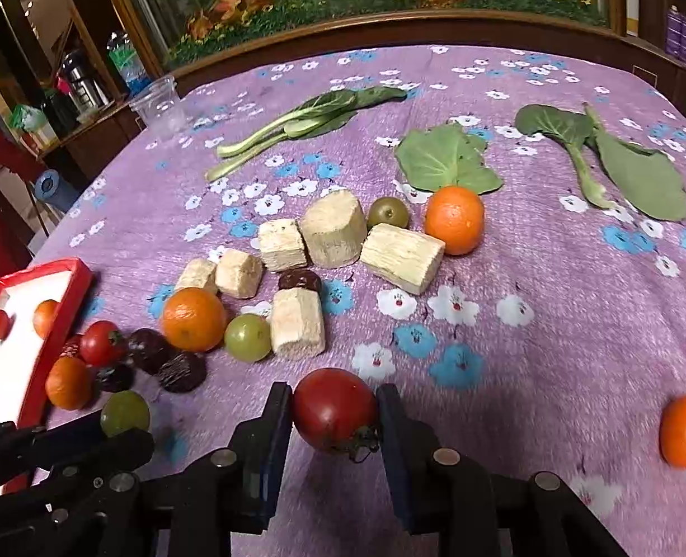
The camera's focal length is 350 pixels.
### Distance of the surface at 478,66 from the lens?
Roughly 38.1 cm from the viewpoint.

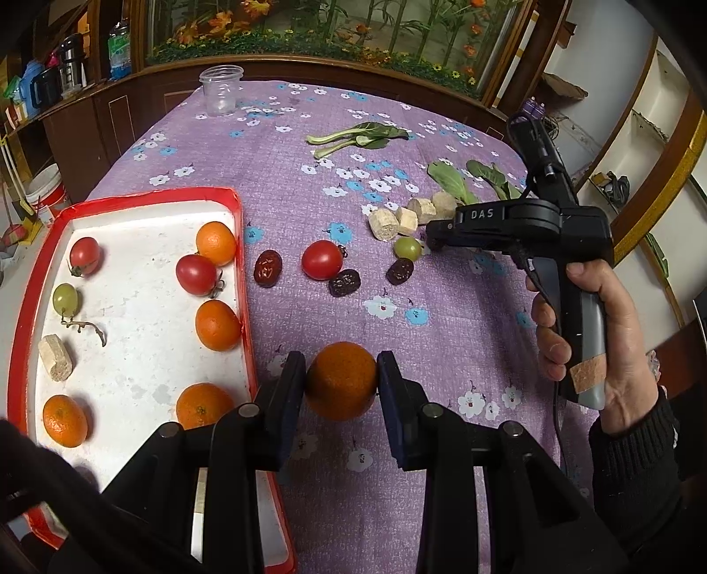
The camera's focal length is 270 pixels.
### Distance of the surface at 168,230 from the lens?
Roughly 21.4 cm from the viewpoint.

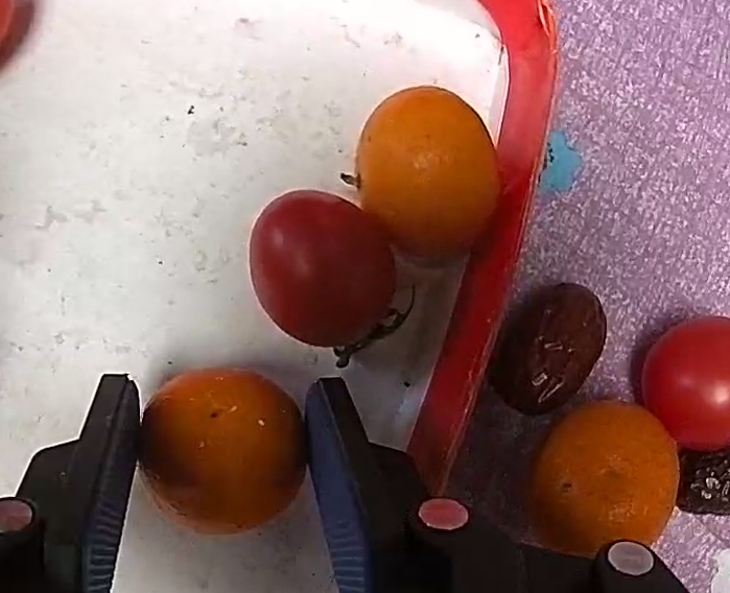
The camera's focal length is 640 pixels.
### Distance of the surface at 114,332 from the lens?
Roughly 13.9 cm from the viewpoint.

